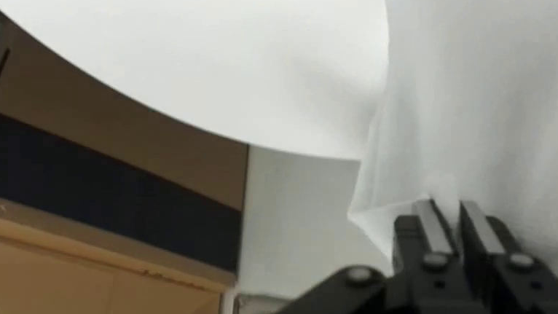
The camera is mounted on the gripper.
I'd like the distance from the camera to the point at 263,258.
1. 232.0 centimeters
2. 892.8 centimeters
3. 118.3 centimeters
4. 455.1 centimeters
3
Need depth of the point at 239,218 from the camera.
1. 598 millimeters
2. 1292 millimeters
2
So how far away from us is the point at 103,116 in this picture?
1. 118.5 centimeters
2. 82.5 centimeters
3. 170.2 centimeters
1
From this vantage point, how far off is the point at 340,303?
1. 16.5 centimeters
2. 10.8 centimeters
2
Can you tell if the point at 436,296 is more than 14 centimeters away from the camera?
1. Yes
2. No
2
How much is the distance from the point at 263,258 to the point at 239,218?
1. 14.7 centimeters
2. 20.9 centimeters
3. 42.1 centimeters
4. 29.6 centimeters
1
